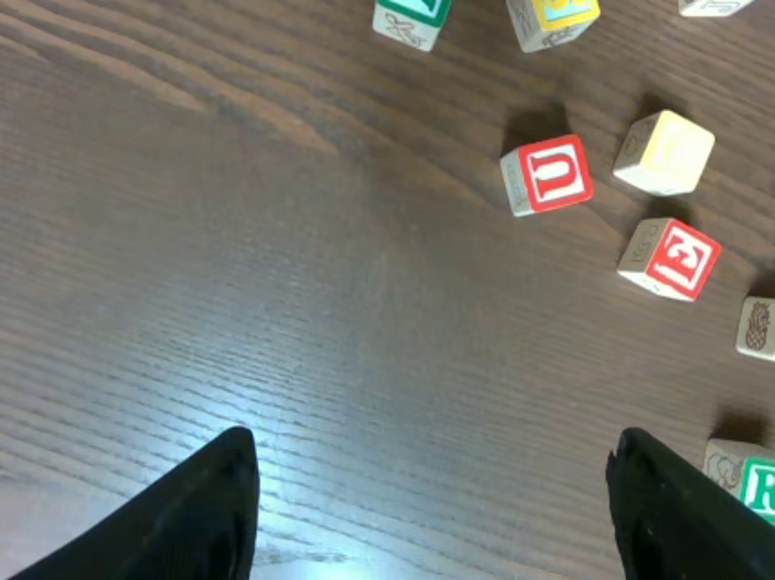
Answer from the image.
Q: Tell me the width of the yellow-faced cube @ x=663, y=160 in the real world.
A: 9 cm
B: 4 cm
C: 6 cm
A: B
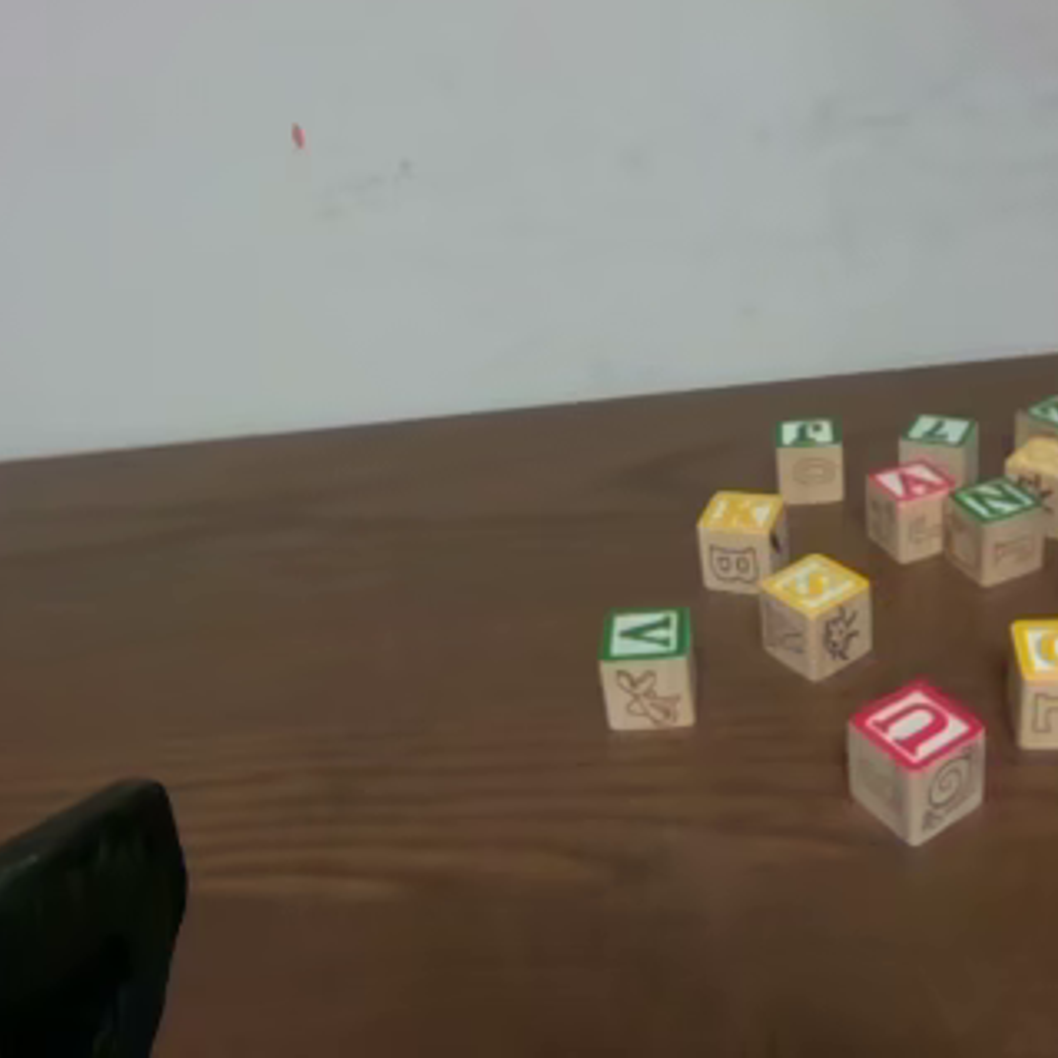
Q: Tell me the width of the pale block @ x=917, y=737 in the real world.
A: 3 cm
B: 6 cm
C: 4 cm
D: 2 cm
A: C
